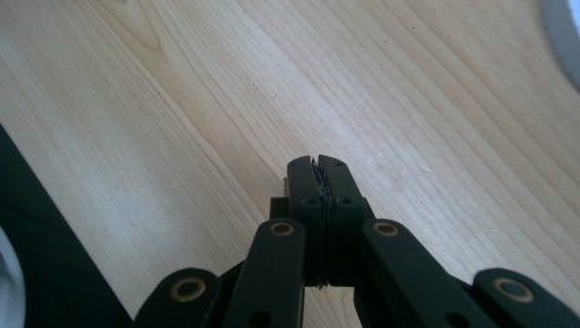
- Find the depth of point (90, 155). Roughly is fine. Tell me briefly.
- Around 7 inches.
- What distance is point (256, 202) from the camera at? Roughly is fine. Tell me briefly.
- The camera is 6 inches from point (256, 202).
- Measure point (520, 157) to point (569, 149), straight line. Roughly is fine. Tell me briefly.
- It's about 1 inch.
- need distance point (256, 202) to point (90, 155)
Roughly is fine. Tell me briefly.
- It comes to 4 inches.
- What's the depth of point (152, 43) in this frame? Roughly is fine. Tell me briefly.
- 7 inches, roughly.
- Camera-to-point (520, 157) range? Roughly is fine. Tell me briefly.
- Maybe 6 inches.
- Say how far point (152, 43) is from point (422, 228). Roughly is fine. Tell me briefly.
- The distance is about 7 inches.
